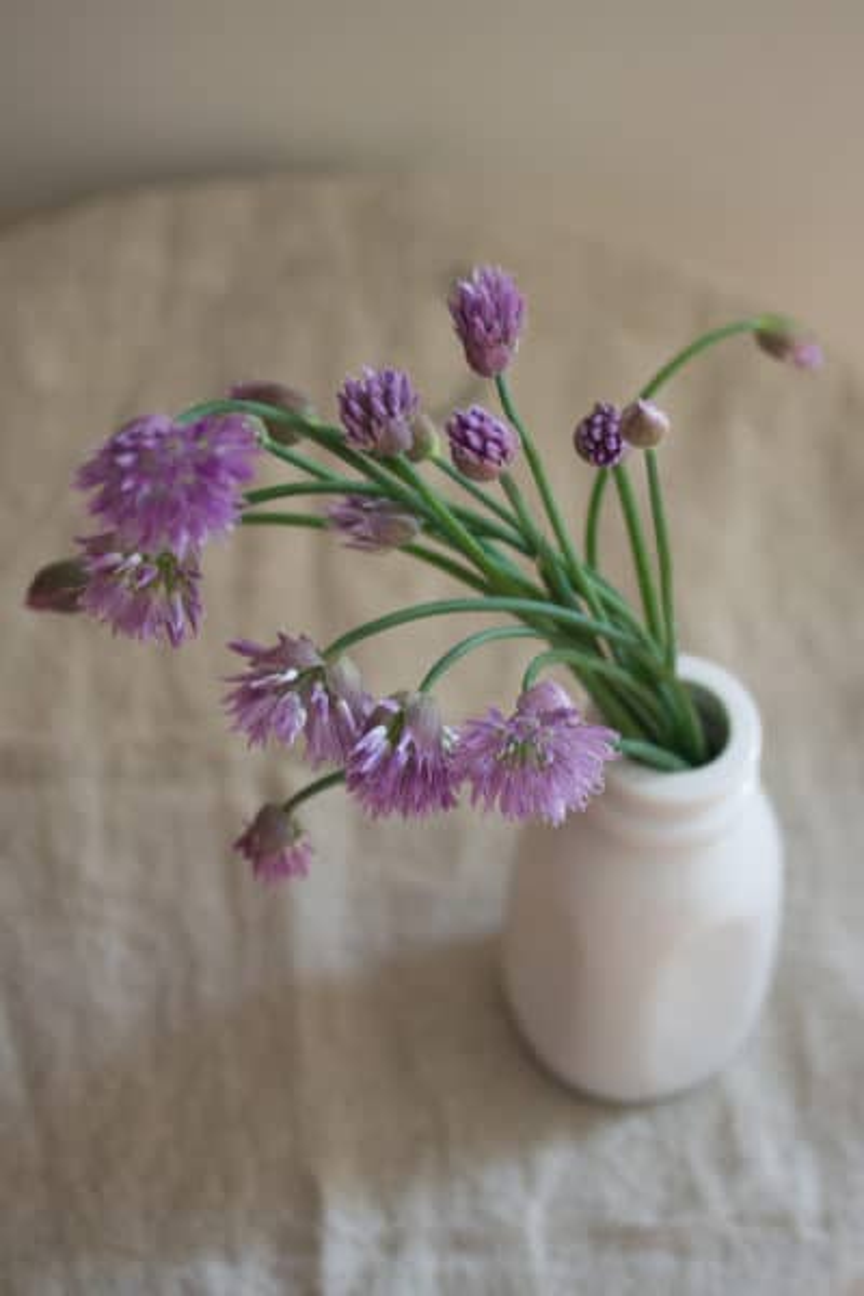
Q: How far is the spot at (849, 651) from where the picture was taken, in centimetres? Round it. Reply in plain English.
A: The spot at (849, 651) appears at a camera distance of 85 cm.
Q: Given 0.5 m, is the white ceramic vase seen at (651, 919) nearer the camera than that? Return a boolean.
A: False
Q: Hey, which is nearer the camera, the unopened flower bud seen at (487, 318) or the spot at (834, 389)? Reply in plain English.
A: For the unopened flower bud seen at (487, 318) versus the spot at (834, 389), closer to the camera is the unopened flower bud seen at (487, 318).
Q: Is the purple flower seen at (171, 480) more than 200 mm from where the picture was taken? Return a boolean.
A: True
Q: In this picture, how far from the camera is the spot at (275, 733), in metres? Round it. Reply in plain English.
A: Along the camera's viewing axis, the spot at (275, 733) is 0.55 m out.
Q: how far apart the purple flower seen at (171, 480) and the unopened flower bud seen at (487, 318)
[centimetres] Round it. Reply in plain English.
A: The direct distance between the purple flower seen at (171, 480) and the unopened flower bud seen at (487, 318) works out to 10 cm.
